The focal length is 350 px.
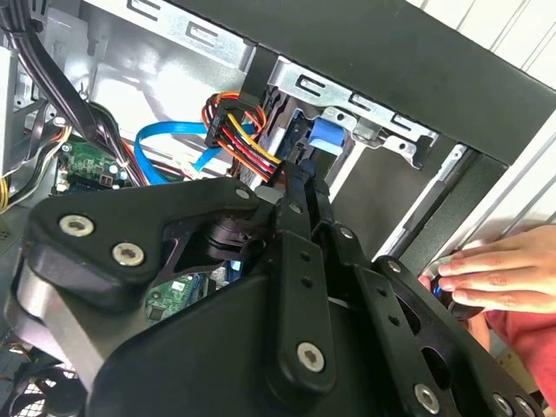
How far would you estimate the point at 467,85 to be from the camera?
0.143 metres

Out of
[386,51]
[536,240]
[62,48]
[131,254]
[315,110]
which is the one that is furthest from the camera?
[536,240]

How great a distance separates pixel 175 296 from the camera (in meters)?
0.405

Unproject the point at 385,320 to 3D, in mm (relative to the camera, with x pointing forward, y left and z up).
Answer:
(82, -26, -27)

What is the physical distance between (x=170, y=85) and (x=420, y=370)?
29.5 centimetres

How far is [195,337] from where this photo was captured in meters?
0.064

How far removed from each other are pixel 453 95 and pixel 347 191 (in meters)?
0.169

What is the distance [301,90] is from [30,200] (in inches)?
12.70

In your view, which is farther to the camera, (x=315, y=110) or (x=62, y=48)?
(x=62, y=48)

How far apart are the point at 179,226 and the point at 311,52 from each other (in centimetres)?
8.7

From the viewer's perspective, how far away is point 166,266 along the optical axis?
9.3cm

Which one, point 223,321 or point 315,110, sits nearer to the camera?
point 223,321

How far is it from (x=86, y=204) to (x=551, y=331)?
29.45 inches

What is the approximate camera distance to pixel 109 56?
284 millimetres

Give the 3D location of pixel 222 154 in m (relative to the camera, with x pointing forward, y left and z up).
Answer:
(0.332, 0.051, 0.051)

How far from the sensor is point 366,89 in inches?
5.57

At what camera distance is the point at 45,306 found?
6.7 centimetres

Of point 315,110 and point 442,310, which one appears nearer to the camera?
point 442,310

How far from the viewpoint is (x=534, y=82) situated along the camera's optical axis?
0.473ft

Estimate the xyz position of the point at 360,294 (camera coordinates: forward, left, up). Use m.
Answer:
(0.092, -0.022, -0.023)

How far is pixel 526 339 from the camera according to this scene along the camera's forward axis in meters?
0.609

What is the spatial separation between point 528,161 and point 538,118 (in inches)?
10.28

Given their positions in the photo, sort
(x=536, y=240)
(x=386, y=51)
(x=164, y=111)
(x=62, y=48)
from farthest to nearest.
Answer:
(x=536, y=240), (x=164, y=111), (x=62, y=48), (x=386, y=51)
